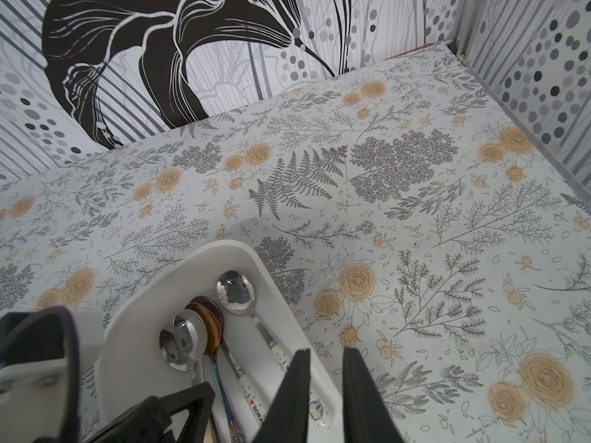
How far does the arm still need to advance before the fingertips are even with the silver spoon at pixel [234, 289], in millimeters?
Around 149 millimeters forward.
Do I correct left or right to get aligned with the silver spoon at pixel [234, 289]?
My answer: left.
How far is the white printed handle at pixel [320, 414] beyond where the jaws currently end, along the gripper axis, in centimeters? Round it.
6 centimeters.
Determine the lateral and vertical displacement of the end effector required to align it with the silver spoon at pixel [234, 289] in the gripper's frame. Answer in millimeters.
Go 102 millimeters left and 96 millimeters down.
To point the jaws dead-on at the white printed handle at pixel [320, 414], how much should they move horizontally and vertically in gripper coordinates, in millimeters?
Go 6 millimeters left and 155 millimeters down.
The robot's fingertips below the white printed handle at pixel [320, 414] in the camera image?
No.
